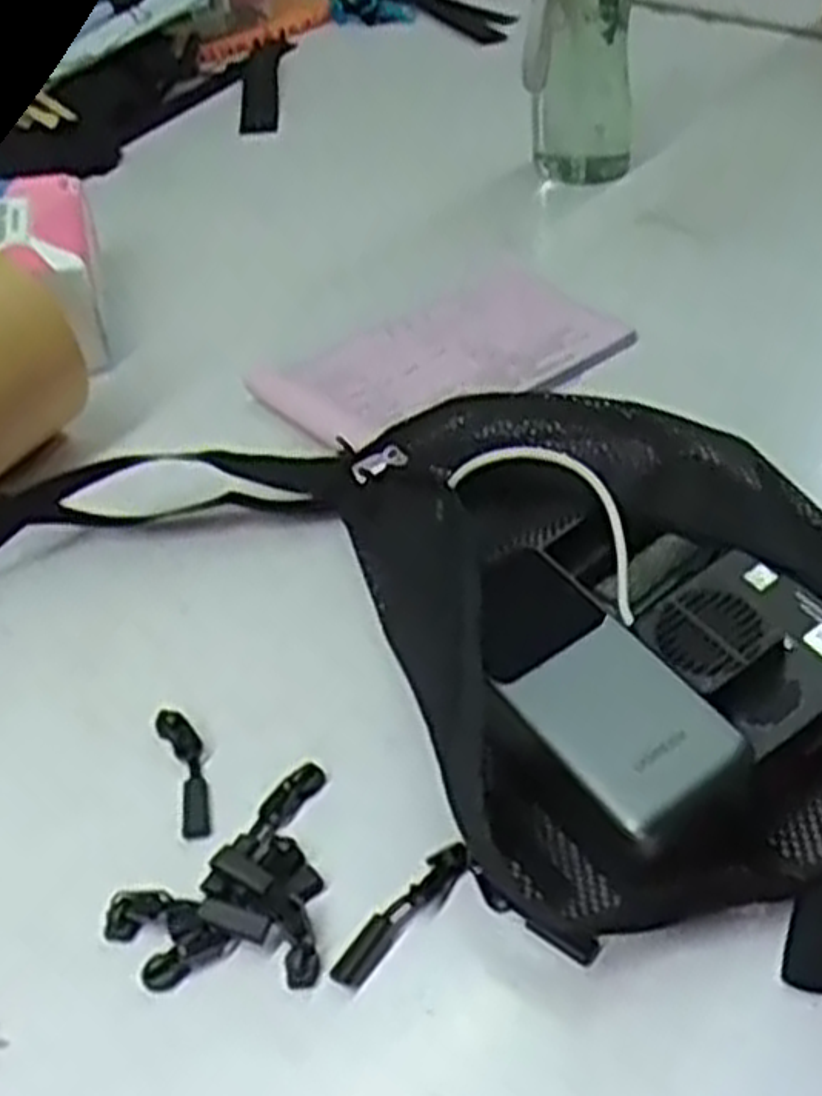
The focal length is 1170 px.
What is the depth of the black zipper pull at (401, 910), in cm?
38.3
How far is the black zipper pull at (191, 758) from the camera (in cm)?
43.0
